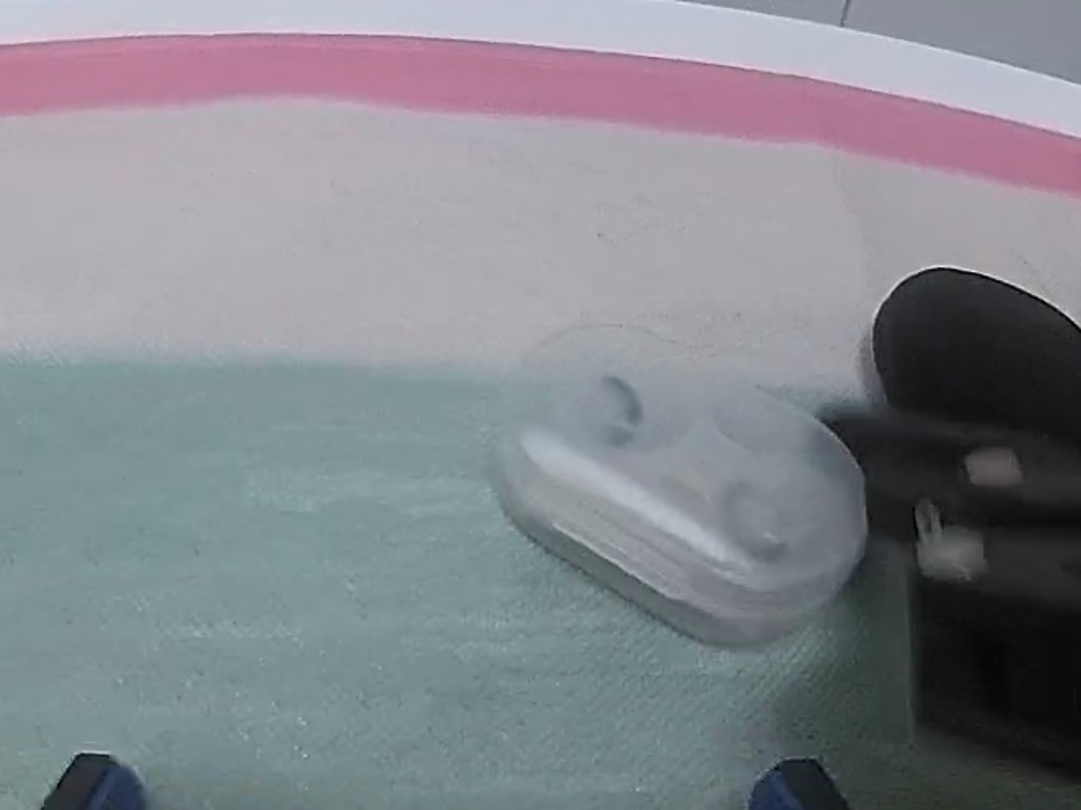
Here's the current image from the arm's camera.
**If the robot picked up the case @ (x=679, y=506), would it need to carry it left or right to reach the striped cloth @ (x=124, y=554)? Answer in JSON.**
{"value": "left"}

**With fingers that open to 0.08 metres, is the case @ (x=679, y=506) narrow enough for the gripper to close around it? Answer in JSON.**
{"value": true}

